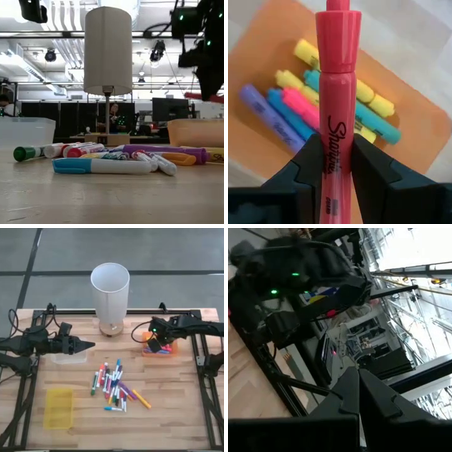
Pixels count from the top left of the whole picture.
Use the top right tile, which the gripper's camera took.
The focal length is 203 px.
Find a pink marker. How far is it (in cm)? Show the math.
Location: (335, 81)
Edges: (319, 112), (355, 112)
Size in the image = 355 − 319 = 36 px
True size ≈ 1.7 cm
Depth = focal length × true size / size in the image = 203 × 1.7 / 36 = 9.6 cm
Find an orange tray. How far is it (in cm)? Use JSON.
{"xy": [228, 93], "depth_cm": 21.5}
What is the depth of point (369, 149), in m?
0.085
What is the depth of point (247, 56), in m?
0.214
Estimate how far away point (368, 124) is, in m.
0.218
